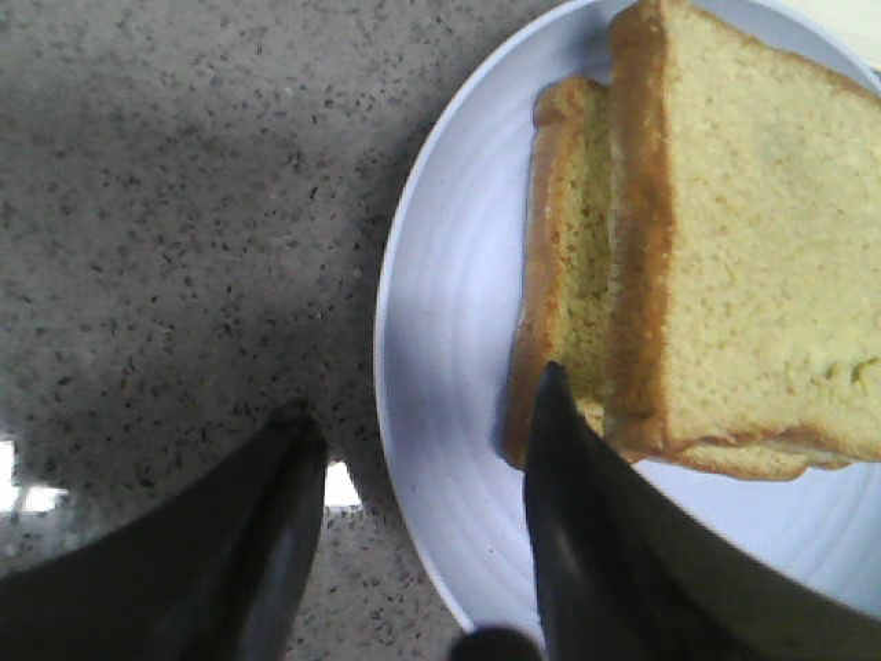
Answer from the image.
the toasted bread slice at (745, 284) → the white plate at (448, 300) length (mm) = 81
